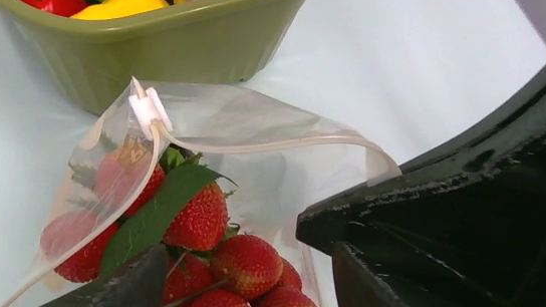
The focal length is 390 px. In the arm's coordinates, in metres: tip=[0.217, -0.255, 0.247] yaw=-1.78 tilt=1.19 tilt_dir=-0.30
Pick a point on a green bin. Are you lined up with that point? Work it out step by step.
Green bin: pixel (220, 39)
Spot straight below the gripper: (197, 297)
Gap right in the picture ~ 0.002 m
Gap up in the picture ~ 0.197 m
Picture right, in the arm's axes = (cos(yaw), sin(yaw)) = (cos(-1.78), sin(-1.78)) = (-0.208, -0.978)
Picture up, in the arm's axes = (-sin(yaw), cos(yaw)) = (0.978, -0.208)
Move = gap right * picture right + gap up * picture up = 0.002 * (-0.208, -0.978) + 0.197 * (0.978, -0.208) = (0.192, -0.043) m
New position = tip + move = (0.217, -0.255) + (0.192, -0.043) = (0.409, -0.298) m
Length of the move = sqrt(0.192**2 + (-0.043)**2) = 0.197 m
Lined up (within 0.02 m)? 0.197 >= 0.02, so no
